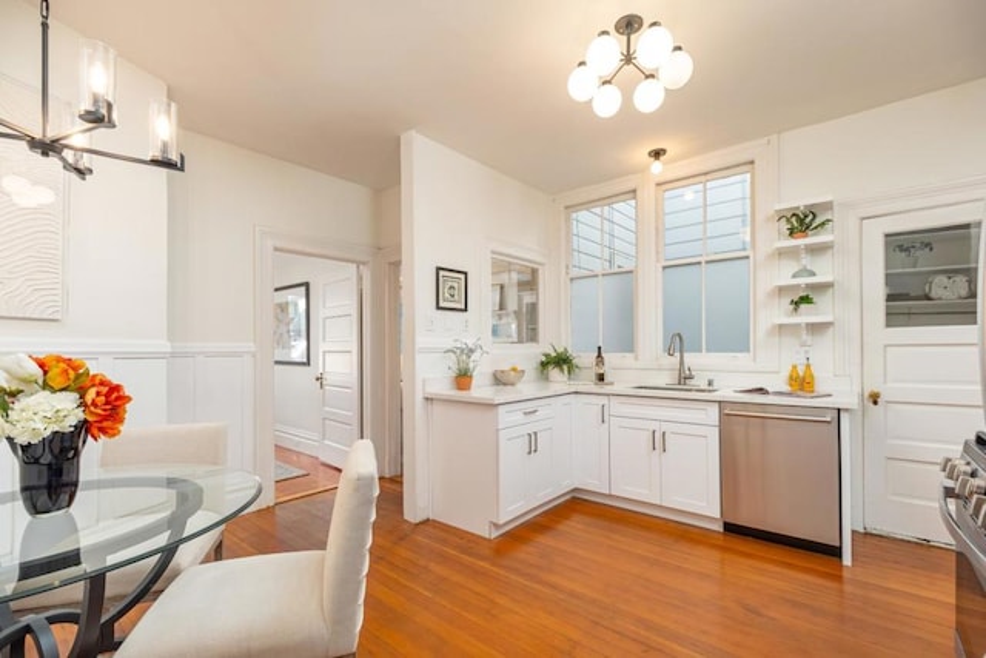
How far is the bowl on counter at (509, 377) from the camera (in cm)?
351.4
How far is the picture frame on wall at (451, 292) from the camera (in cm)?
329.9
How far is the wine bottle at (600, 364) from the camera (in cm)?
390.0
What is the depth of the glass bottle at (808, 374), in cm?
293.8
